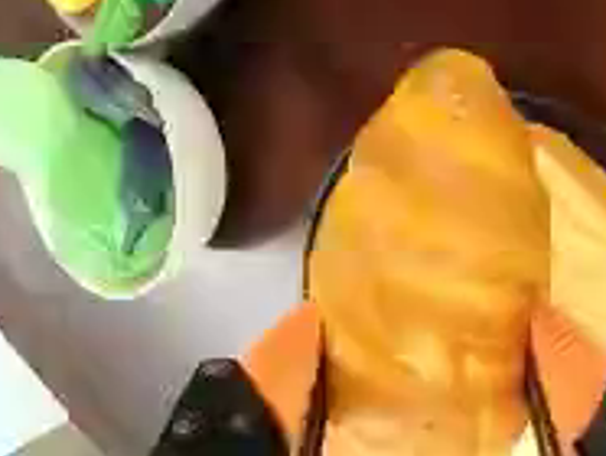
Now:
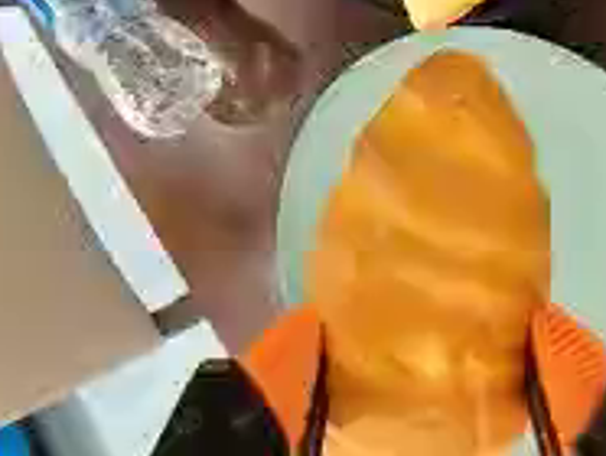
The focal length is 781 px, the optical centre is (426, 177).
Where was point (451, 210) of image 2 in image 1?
moved
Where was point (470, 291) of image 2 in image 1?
moved
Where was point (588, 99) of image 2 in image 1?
out of view
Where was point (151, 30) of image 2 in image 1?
out of view
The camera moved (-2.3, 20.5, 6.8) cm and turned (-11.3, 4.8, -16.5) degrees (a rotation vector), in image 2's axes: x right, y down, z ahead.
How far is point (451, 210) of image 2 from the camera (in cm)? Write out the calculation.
Same point in image 1: it moved, so can't triangulate
Depth ~ 16.9 cm
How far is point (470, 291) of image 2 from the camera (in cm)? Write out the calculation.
Same point in image 1: it moved, so can't triangulate
Depth ~ 16.8 cm
